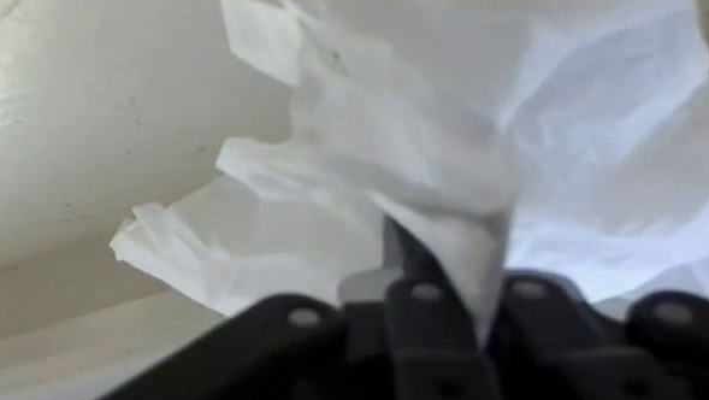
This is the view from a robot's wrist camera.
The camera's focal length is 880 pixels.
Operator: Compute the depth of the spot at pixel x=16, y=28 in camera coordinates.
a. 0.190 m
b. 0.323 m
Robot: b
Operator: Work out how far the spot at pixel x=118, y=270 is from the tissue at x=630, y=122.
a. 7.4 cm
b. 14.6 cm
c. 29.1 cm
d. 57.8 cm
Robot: c
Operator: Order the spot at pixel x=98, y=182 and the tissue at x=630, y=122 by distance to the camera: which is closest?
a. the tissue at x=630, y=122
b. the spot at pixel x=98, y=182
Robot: a
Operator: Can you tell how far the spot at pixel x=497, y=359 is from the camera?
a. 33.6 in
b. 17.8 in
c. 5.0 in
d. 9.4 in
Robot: c
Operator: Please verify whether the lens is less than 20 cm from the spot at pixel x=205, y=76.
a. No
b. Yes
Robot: a
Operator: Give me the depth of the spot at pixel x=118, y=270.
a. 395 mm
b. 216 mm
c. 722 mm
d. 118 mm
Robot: a
